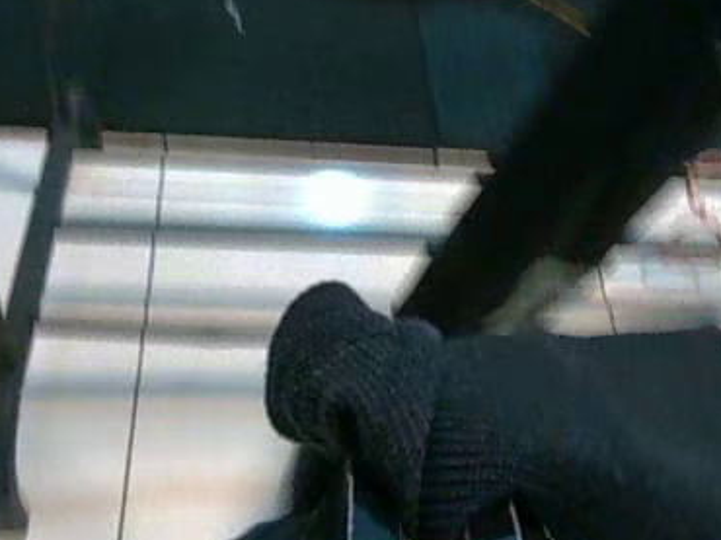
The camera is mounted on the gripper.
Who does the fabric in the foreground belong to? I can't tell from the photo who owns it.
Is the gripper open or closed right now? I can't tell from this view
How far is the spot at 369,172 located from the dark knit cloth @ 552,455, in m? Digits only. 1.005
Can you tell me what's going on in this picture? A bunched-up dark knitted fabric fills the lower part of a blurry close-up, with a pale, shiny tiled surface reflecting a bright light behind it.
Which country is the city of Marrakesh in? Morocco
